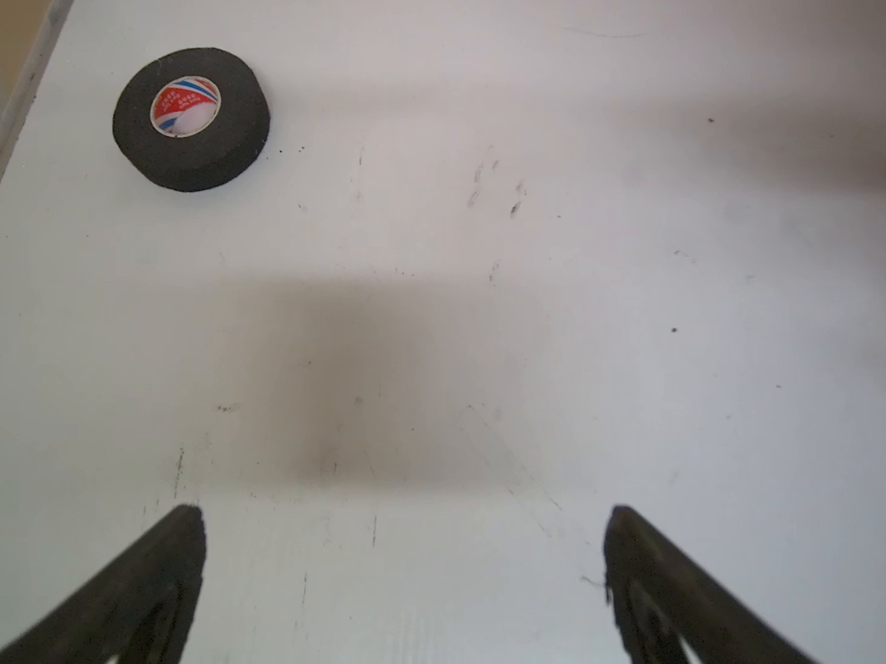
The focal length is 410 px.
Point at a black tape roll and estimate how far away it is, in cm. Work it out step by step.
Position in the image: (190, 150)
Endpoints: (123, 153), (260, 88)
Size in the image = √((260 − 123)² + (153 − 88)²) = 152 px
Physical size ≈ 8.6 cm
Depth = focal length × physical size / size in the image = 410 × 8.6 / 152 = 23.2 cm
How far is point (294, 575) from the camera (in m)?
0.18
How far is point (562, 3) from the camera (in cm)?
28.8
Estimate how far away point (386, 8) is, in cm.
29.2
